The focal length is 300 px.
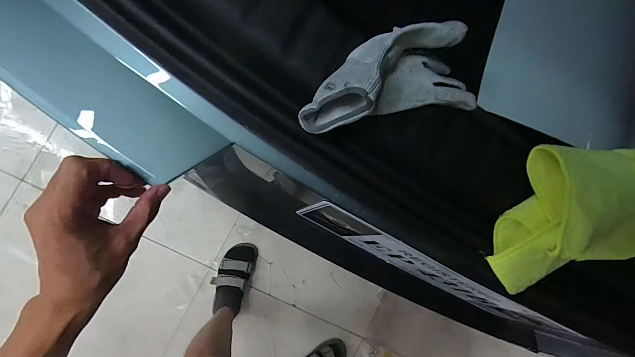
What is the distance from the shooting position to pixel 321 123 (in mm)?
246

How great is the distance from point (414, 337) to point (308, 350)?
0.450 metres

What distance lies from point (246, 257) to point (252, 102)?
0.805 m

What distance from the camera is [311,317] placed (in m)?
1.089

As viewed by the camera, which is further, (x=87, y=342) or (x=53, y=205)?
(x=87, y=342)

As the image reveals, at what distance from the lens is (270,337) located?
3.504 feet

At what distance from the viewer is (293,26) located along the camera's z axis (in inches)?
9.89

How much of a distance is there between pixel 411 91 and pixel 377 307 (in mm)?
1054

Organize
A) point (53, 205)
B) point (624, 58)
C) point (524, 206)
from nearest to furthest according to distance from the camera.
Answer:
point (53, 205) → point (524, 206) → point (624, 58)

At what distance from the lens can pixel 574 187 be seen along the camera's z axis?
251mm

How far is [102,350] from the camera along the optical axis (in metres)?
1.025

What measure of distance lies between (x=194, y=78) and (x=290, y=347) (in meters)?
1.068

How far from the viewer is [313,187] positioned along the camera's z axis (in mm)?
309

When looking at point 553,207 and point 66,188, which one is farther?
point 553,207

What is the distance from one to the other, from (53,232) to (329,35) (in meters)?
0.255

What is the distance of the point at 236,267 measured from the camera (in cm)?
97.6

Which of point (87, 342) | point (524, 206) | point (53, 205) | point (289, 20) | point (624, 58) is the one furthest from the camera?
point (87, 342)

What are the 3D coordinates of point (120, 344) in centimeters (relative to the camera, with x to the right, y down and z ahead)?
(-67.1, 56.5, 103.1)

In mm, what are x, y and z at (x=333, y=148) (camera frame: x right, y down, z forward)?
(16, -29, 292)

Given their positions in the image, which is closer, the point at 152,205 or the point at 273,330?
the point at 152,205

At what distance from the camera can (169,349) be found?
1.008m

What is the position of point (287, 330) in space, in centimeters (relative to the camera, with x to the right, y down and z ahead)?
(-10.7, 54.3, 107.9)

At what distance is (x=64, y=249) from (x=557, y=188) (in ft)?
1.286
